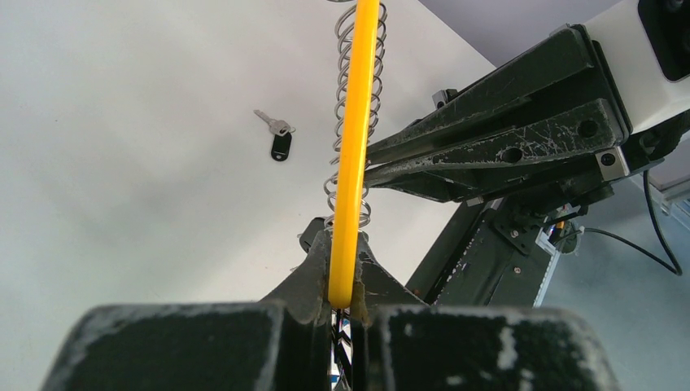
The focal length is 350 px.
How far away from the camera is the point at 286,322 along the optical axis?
3.6cm

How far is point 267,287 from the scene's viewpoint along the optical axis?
0.374m

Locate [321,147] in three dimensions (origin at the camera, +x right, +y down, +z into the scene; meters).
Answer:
(-0.036, -0.070, 0.478)

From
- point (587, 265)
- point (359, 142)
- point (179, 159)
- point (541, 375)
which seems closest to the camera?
point (541, 375)

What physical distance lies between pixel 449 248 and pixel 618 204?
0.394m

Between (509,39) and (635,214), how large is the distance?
415 mm

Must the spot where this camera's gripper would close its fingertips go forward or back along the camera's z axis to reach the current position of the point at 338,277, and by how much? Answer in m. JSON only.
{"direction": "back", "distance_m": 0.064}

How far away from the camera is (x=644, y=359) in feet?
1.647

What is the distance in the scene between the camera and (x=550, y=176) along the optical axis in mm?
197

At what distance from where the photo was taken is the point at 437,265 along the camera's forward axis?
0.472 metres

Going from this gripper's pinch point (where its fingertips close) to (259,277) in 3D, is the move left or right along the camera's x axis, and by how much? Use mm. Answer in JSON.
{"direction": "left", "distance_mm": 92}

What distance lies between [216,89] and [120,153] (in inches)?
5.69

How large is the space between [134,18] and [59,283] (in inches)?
13.84

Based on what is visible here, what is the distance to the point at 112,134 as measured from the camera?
0.388 m

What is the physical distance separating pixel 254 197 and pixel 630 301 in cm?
58.9

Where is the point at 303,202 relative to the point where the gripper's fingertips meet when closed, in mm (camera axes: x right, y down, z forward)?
(-52, -13, 282)

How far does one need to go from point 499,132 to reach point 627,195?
2.216 ft

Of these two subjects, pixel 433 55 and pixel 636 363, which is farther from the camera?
pixel 433 55

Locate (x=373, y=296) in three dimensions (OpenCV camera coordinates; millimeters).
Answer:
(6, 22, 81)

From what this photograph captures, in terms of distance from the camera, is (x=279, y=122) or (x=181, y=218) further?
(x=279, y=122)

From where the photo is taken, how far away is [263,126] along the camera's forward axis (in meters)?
0.460

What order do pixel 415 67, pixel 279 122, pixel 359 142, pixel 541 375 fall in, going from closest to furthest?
pixel 541 375
pixel 359 142
pixel 279 122
pixel 415 67

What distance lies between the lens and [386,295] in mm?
81

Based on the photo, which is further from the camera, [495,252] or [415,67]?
[415,67]

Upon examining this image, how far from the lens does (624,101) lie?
0.158 metres

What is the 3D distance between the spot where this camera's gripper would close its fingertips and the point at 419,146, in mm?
66

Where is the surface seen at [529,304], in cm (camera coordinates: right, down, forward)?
(24.4, 14.2, 47.0)
